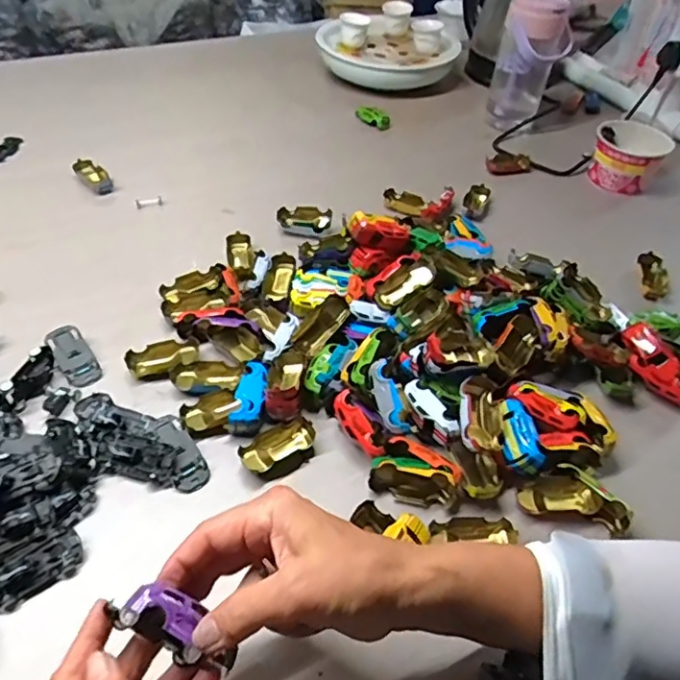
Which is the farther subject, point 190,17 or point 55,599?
point 190,17

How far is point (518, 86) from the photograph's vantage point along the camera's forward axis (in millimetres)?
846

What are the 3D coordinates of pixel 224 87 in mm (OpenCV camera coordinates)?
(-197, -430, 965)

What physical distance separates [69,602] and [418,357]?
316 mm

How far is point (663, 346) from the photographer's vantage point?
0.510 metres

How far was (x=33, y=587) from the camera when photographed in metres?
0.382

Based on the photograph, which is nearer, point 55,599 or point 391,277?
point 55,599

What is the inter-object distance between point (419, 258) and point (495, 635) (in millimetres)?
355

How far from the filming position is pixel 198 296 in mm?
584

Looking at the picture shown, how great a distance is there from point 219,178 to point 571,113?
22.30 inches

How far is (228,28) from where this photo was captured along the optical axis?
2.203 metres

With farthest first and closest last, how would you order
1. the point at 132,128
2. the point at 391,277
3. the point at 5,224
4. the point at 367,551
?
the point at 132,128 → the point at 5,224 → the point at 391,277 → the point at 367,551

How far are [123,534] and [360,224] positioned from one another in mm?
358

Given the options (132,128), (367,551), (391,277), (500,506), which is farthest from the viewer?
(132,128)

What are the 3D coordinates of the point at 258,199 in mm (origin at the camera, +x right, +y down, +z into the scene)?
(-105, -182, 733)

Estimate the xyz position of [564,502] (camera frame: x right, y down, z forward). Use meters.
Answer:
(0.181, 0.131, 0.466)

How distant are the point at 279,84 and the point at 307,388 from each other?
26.93 inches

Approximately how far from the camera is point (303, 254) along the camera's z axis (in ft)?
2.098

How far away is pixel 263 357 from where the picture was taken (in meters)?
0.516

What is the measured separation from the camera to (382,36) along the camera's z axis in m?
1.046

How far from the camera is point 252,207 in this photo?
712 millimetres

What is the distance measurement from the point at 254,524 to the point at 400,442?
0.576ft

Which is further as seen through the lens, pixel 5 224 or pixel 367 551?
pixel 5 224
